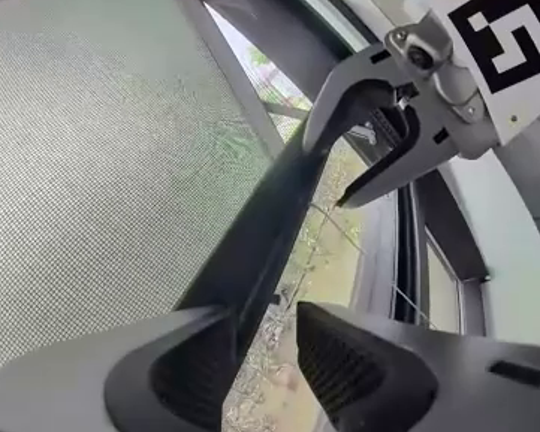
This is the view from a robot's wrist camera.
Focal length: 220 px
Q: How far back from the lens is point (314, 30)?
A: The depth is 384 mm.
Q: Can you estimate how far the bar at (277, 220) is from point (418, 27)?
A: Close to 144 mm.
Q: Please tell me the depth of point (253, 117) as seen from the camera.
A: 570 mm from the camera.
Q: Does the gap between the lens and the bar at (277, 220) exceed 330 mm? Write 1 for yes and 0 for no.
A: 0
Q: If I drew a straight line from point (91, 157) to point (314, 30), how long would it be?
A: Approximately 486 mm.
